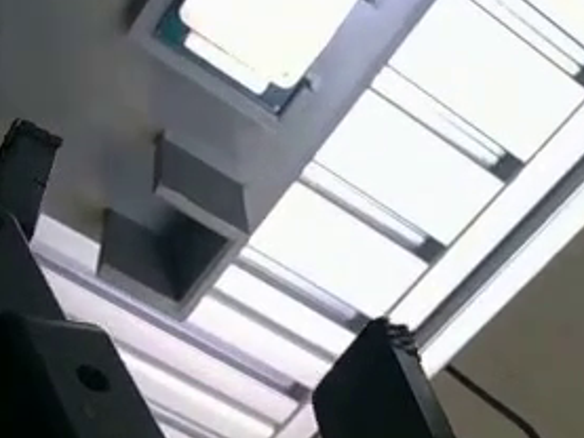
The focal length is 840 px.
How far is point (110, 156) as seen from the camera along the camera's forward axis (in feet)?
0.91

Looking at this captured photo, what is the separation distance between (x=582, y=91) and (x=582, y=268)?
3.527ft

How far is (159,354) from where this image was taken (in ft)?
1.06

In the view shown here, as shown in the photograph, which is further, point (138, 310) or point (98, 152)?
point (138, 310)

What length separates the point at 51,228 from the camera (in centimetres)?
28.9

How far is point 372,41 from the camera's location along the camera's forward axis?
269 millimetres

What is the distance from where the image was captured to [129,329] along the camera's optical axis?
12.43 inches

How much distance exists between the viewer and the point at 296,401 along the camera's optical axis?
343 millimetres

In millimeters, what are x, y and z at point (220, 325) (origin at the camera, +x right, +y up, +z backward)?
(-28, -41, -321)

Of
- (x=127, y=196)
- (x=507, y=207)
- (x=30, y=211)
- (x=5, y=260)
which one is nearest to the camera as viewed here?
(x=5, y=260)

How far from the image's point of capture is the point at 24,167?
127 millimetres

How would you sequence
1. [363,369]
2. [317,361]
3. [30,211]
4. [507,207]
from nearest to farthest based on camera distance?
[30,211]
[363,369]
[507,207]
[317,361]

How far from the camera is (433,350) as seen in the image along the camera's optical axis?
1.102 ft

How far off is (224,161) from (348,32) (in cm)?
5.7

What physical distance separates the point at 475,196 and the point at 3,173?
215 mm

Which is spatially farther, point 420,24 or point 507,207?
point 507,207

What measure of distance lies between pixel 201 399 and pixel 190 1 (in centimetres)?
16.5

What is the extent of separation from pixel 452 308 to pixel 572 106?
8.6 centimetres

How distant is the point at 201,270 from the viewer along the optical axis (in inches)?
10.21

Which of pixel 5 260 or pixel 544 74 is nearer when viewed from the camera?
pixel 5 260

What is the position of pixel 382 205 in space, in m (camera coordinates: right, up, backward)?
(0.032, 0.004, -0.307)

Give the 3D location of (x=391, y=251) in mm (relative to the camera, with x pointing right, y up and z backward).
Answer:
(36, -12, -315)

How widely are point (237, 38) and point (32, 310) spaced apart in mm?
172
